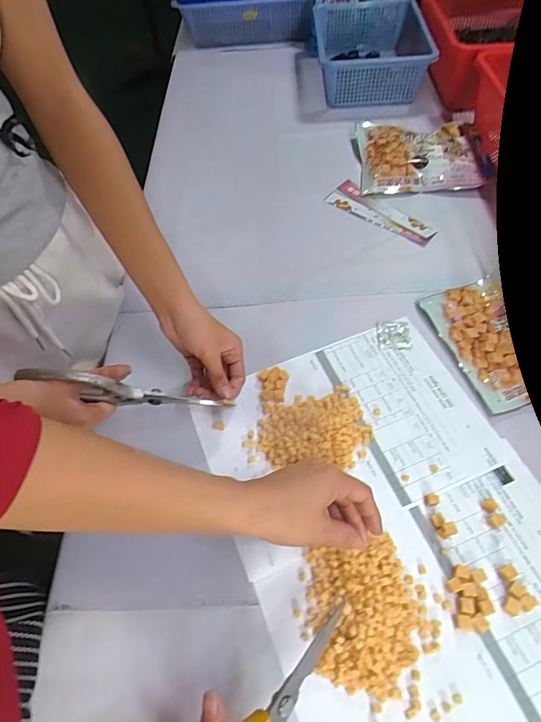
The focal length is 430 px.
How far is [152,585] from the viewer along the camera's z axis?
0.41 meters

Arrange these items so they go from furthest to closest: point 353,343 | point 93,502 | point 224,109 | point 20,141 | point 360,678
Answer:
1. point 224,109
2. point 353,343
3. point 20,141
4. point 360,678
5. point 93,502

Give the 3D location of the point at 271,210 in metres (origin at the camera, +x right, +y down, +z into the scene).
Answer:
(0.002, -0.243, 0.701)

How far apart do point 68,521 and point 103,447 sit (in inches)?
2.05

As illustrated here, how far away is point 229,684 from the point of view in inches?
14.11

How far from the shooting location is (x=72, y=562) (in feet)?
1.39

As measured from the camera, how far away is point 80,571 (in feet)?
1.37

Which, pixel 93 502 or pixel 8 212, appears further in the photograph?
pixel 8 212

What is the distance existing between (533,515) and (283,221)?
1.691 ft

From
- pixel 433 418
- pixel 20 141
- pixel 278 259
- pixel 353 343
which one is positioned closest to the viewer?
pixel 20 141

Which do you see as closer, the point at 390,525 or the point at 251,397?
the point at 390,525

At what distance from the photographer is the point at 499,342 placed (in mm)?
533

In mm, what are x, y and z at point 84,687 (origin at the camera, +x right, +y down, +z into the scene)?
(-155, 271, 360)

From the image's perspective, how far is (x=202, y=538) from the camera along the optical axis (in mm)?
422

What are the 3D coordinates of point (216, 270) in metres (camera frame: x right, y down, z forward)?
(-0.078, -0.132, 0.633)

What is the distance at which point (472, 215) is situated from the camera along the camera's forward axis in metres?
0.66

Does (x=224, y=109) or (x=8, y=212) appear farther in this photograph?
(x=224, y=109)

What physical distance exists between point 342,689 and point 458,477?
22.0 centimetres

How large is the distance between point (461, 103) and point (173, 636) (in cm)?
101.2

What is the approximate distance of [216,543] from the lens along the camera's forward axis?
0.42 m

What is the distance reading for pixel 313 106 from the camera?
0.91 meters

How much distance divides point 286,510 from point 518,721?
0.833ft

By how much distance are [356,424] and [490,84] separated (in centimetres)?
69.3
